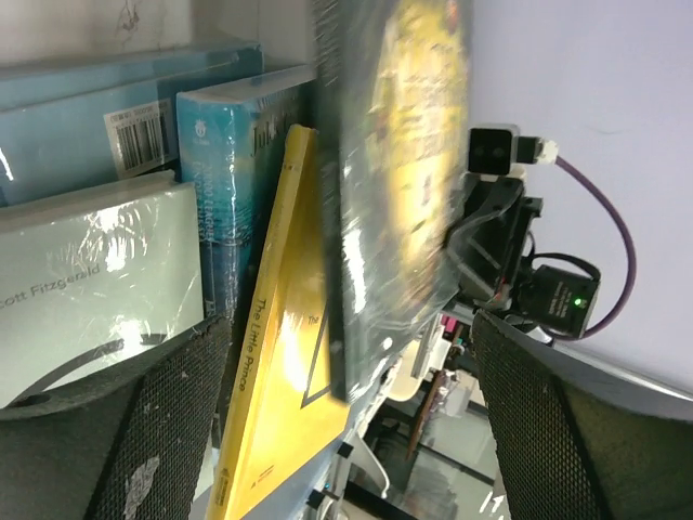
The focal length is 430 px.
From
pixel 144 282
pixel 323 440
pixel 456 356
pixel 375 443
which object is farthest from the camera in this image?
pixel 375 443

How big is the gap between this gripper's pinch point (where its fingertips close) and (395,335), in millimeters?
92

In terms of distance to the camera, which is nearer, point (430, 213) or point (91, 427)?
point (91, 427)

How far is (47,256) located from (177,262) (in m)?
0.052

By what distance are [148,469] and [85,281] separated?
8.9cm

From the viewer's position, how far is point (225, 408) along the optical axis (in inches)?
8.86

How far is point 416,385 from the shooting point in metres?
1.826

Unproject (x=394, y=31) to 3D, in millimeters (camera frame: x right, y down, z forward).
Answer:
(17, -94, 172)

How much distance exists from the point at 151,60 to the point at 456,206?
19.4 centimetres

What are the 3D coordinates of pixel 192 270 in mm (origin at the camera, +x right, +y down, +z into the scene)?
(-73, 4, 191)

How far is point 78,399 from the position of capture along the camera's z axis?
0.075 m

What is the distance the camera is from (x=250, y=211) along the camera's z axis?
0.198m

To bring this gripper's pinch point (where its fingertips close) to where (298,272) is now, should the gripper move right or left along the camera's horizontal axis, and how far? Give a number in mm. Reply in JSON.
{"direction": "left", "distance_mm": 26}

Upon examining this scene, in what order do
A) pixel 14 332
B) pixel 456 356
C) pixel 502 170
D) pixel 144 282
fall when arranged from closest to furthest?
pixel 14 332 < pixel 144 282 < pixel 502 170 < pixel 456 356

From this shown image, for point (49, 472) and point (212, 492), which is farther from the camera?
point (212, 492)

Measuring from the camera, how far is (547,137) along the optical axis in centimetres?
69.3

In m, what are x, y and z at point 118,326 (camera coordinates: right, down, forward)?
(-0.094, 0.026, 0.170)

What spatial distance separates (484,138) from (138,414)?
0.356m

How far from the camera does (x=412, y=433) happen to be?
3.910m

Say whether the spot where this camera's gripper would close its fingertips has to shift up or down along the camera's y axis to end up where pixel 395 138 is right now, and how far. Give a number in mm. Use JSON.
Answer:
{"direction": "up", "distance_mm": 75}

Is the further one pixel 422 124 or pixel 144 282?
pixel 422 124

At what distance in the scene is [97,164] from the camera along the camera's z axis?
160 mm

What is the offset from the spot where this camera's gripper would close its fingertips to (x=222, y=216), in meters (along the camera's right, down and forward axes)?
(-0.056, -0.039, 0.037)

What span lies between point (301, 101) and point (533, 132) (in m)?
0.589

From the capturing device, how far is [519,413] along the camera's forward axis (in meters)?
0.100

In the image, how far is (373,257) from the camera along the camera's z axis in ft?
0.639

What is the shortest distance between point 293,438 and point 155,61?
223 mm
